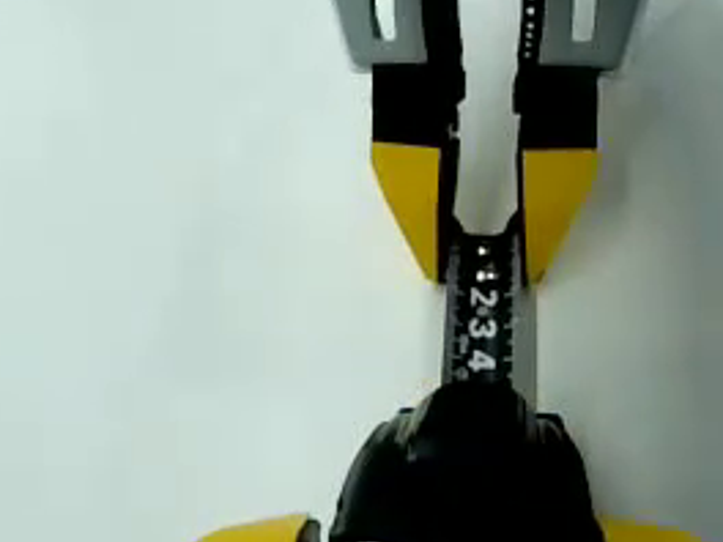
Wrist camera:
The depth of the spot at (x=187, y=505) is 17.1 cm.
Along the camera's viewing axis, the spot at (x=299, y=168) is 22.8 cm out.
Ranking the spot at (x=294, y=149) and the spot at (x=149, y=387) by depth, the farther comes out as the spot at (x=294, y=149).
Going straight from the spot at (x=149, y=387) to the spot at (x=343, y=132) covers 12.5 cm.
